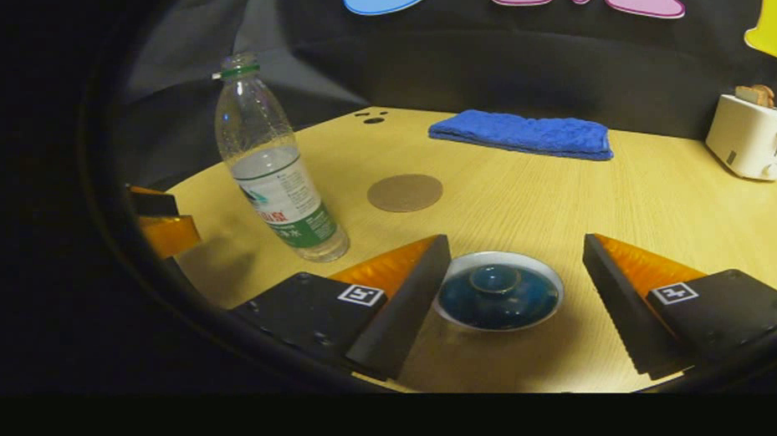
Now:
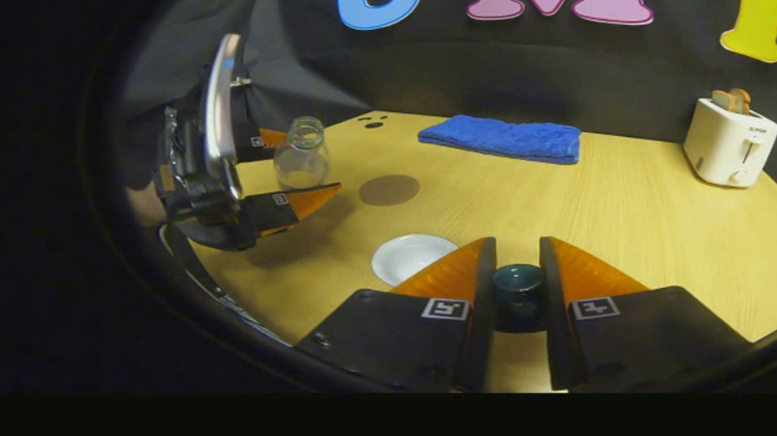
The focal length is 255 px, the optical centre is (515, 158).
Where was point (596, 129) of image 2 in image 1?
[616, 126]
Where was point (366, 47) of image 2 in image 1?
[371, 34]
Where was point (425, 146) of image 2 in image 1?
[438, 142]
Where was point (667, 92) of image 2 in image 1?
[690, 88]
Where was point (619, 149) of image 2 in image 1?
[646, 146]
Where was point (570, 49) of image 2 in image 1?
[599, 41]
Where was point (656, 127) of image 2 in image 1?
[677, 123]
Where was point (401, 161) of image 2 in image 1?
[413, 159]
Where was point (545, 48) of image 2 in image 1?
[573, 38]
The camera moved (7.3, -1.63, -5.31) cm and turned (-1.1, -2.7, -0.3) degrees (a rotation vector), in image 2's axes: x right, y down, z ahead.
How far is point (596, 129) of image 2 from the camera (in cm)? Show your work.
Match in image 1: (616, 126)
Lens distortion: too large to triangulate
Estimated depth ~ 59.7 cm
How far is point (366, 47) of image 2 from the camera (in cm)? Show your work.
Match in image 1: (371, 34)
Lens distortion: too large to triangulate
Estimated depth ~ 54.9 cm
